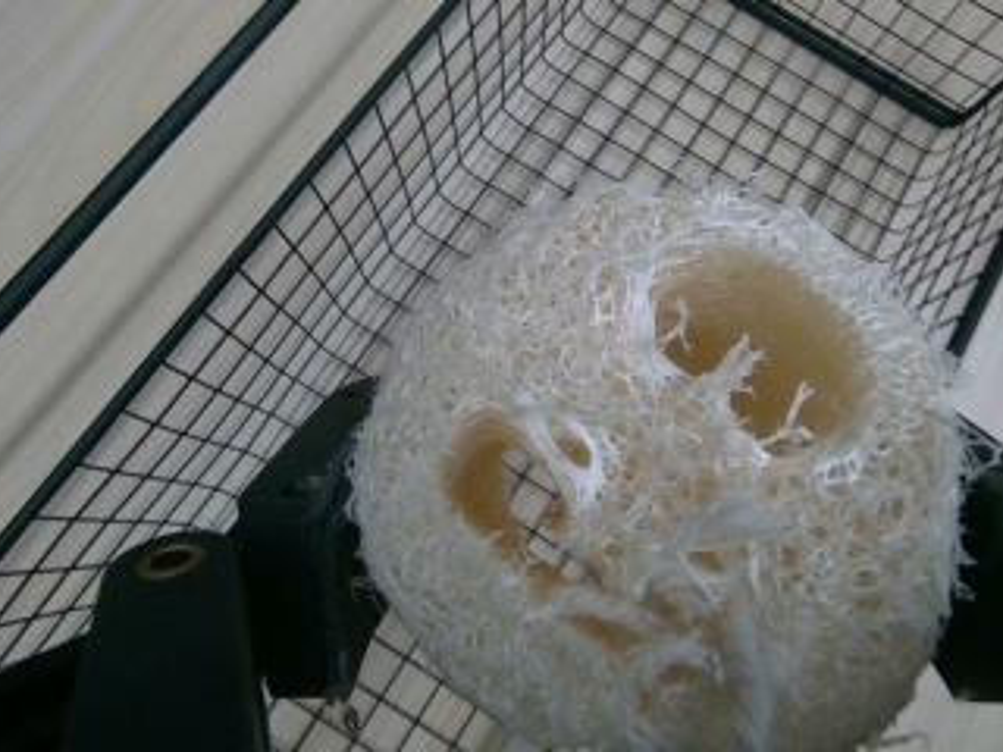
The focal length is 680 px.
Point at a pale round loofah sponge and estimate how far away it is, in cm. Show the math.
Position in the image: (669, 471)
Edge pixels: (356, 454), (960, 487)
Size in the image = √((960 - 356)² + (487 - 454)²) = 605 px
True size ≈ 5.0 cm
Distance from the camera = focal length × true size / size in the image = 680 × 5.0 / 605 = 5.6 cm
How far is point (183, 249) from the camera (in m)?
0.227
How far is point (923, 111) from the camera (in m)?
0.259
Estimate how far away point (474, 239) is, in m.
0.236
